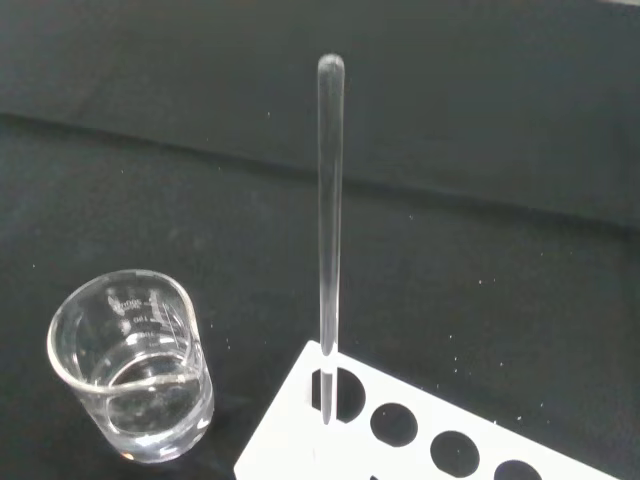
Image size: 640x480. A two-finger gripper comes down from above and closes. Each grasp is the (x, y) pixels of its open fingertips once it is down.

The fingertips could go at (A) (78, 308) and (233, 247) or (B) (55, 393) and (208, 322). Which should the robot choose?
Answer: B

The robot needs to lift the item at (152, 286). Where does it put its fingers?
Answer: [[45, 399], [217, 319]]

